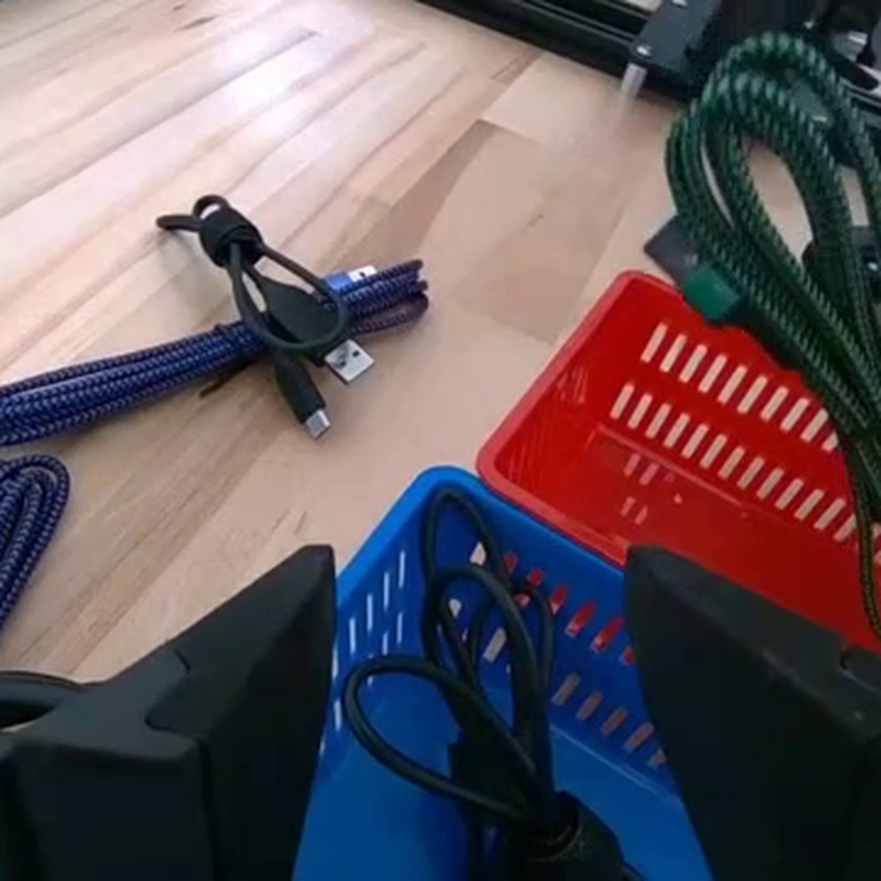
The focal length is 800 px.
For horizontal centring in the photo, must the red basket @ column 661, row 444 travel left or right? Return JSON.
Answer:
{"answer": "left"}
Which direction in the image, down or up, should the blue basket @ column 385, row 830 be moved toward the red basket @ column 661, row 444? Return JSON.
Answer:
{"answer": "up"}
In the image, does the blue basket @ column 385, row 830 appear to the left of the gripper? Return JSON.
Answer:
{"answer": true}
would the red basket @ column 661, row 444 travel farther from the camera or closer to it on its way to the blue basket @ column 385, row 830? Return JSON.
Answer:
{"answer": "closer"}
